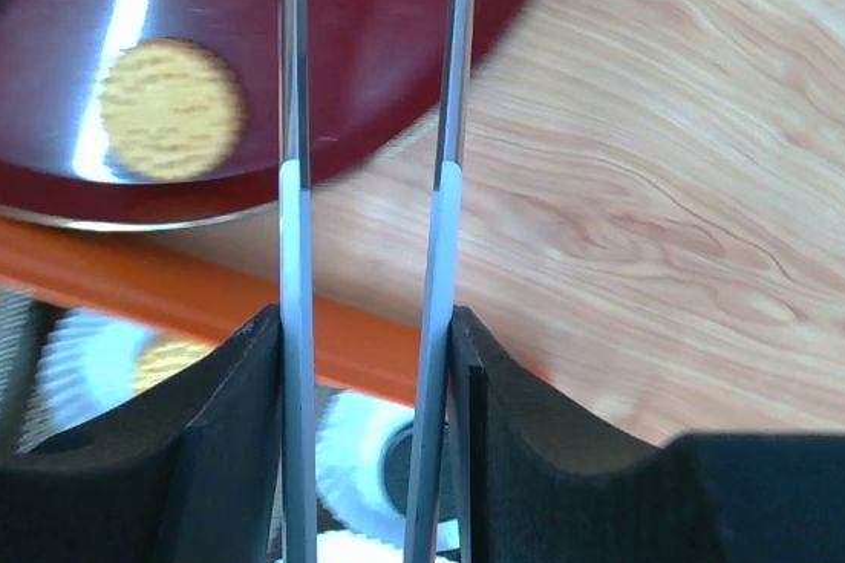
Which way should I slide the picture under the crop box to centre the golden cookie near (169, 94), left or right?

right

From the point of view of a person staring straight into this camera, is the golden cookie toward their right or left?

right

